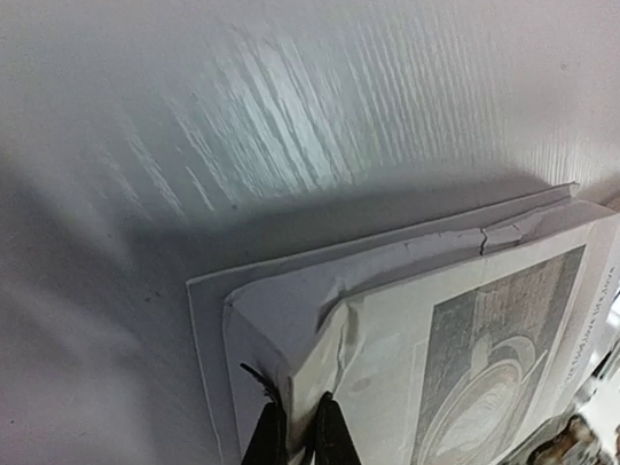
Distance of pixel (347, 61) from the lens?
A. 9.4cm B. 17.0cm
A.
Which is closer to where the photo was taken from, pixel (536, 25) or pixel (603, 164)?
A. pixel (536, 25) B. pixel (603, 164)
A.
How far from the camera would you say pixel (504, 20) is?
A. 11.2cm B. 5.4cm C. 47.4cm D. 23.0cm
A.
